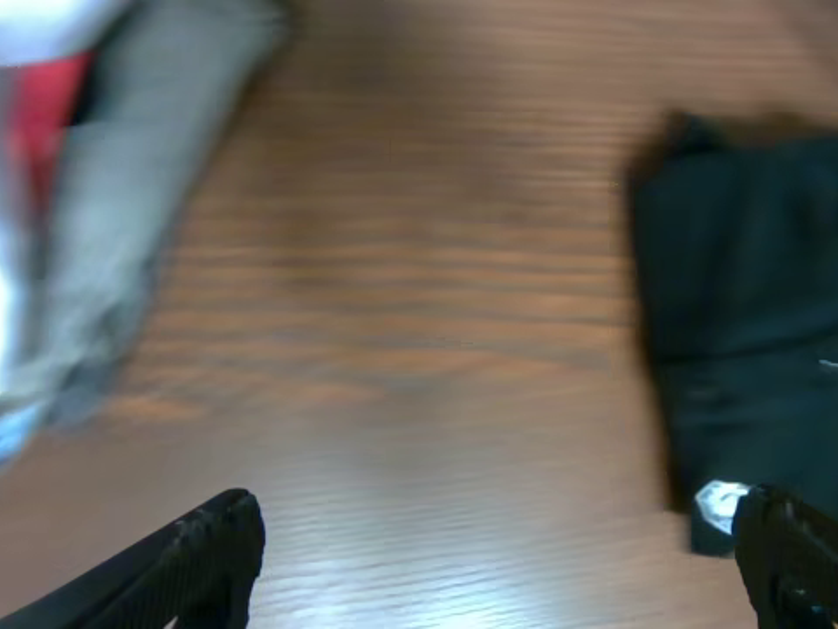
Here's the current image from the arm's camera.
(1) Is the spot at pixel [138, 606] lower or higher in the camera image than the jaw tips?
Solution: The spot at pixel [138, 606] is lower in the camera image.
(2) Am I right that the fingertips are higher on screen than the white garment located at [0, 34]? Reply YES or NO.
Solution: NO.
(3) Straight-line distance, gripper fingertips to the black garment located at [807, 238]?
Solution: Estimated at 0.237 m.
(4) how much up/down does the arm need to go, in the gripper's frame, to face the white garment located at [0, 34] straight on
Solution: The white garment located at [0, 34] is 0.073 m up.
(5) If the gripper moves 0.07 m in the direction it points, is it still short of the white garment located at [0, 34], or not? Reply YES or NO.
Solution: YES
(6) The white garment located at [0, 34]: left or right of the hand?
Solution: That's left.
